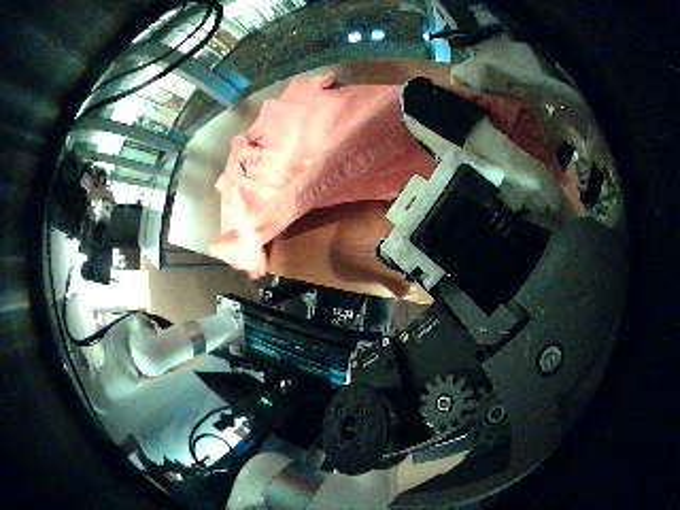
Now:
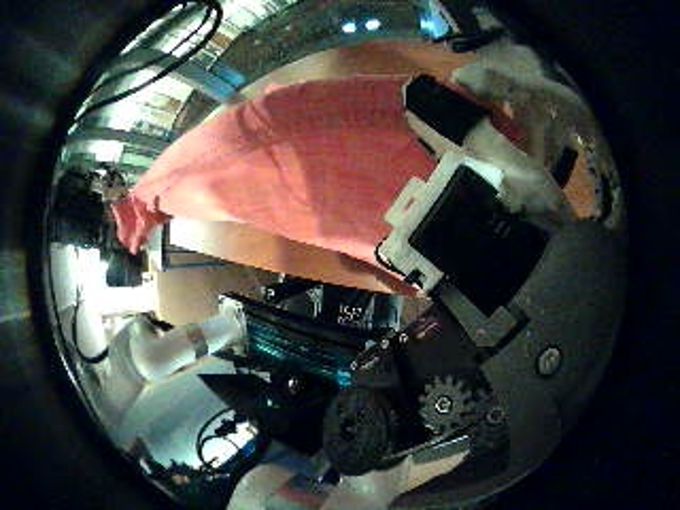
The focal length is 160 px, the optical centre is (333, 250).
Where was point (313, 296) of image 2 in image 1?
[307, 300]
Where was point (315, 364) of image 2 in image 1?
[312, 364]
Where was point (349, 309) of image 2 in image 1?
[343, 311]
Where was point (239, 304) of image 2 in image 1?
[236, 305]
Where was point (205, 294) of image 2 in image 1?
[200, 294]
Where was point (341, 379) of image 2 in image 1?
[337, 378]
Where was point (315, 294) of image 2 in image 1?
[309, 298]
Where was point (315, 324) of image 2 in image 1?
[313, 324]
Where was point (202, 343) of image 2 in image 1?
[201, 341]
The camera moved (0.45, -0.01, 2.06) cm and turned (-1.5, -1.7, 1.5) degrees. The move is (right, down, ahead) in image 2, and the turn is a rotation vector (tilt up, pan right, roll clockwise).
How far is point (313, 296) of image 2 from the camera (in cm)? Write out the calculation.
In image 1: (307, 300)
Lens distortion: small
Corrected for the turn = (307, 300) rotated by (1.5, 1.7, -1.5) degrees = (313, 296)
Parallax in x = 313 - 313 = 0 px, too small to triangulate
Depth ≈ 74.7 cm
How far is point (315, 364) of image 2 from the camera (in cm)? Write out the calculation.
In image 1: (312, 364)
Lens distortion: too large to triangulate
Depth ≈ 32.9 cm
